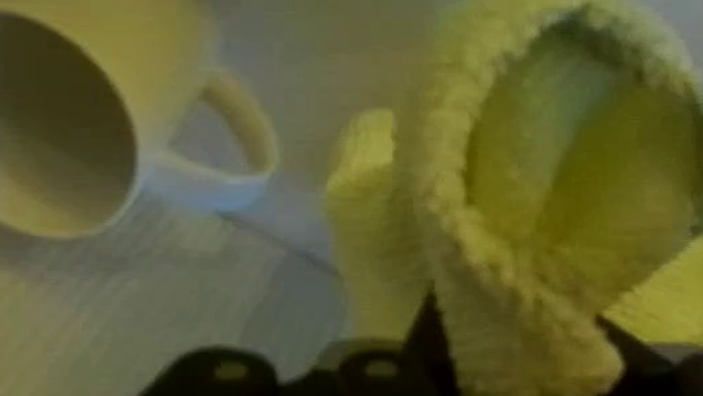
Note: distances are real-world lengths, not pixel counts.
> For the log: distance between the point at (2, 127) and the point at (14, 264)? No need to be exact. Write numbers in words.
Fifty-six millimetres
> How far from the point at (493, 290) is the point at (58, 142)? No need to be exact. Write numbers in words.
Two hundred forty-three millimetres
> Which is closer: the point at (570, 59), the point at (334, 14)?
The point at (570, 59)
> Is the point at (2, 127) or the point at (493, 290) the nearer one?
The point at (493, 290)
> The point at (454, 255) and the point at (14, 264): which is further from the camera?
The point at (14, 264)
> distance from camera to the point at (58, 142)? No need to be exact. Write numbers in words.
Three hundred thirty-eight millimetres
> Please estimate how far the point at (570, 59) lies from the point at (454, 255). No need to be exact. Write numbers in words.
Thirty-one millimetres
